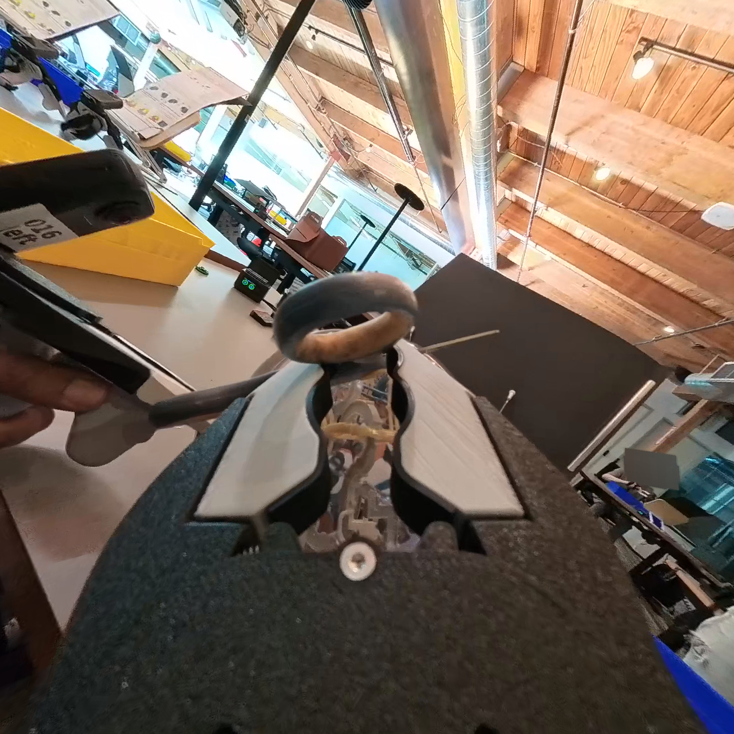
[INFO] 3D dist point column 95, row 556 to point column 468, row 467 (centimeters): 22.3
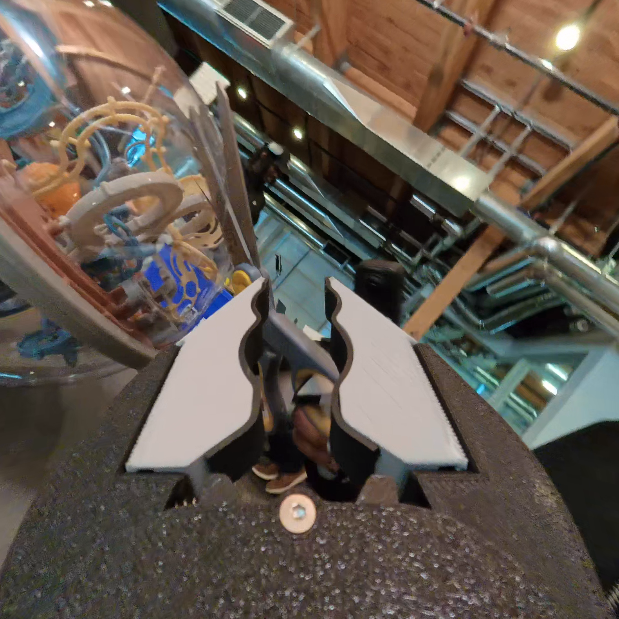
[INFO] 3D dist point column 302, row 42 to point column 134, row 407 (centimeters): 369.2
